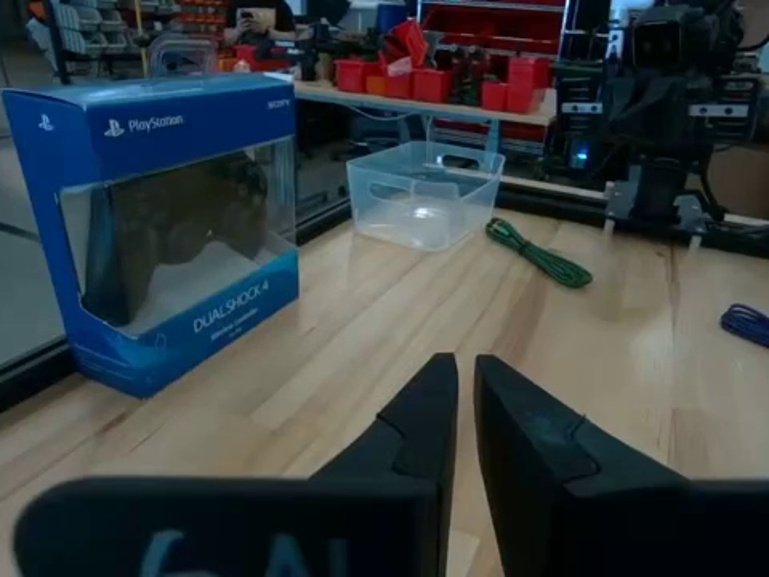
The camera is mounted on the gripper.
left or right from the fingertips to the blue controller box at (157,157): left
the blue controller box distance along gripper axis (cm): 20
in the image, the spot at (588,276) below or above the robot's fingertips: above
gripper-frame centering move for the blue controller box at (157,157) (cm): left: 16, then up: 3
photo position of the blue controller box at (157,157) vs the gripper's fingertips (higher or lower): higher
